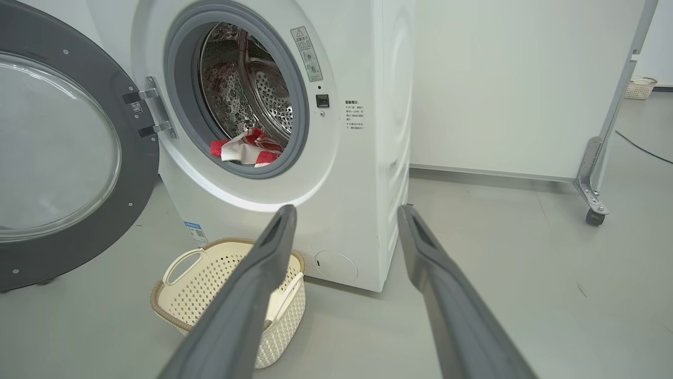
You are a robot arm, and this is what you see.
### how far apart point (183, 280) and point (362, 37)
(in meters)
0.585 meters

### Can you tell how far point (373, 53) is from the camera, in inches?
13.2 inches

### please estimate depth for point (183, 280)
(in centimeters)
56.6 centimeters

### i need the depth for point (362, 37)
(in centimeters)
33.0 centimeters

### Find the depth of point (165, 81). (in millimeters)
515 millimeters

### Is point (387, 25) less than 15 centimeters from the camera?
no

